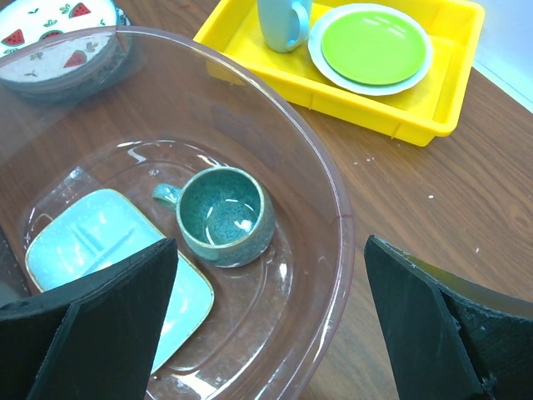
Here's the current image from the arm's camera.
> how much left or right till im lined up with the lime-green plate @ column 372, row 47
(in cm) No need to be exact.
right by 15 cm
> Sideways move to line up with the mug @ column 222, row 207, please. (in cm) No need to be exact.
left by 6 cm
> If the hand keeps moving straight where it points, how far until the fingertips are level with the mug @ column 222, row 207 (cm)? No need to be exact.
17 cm
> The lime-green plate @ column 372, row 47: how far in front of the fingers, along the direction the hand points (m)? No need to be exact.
0.41 m
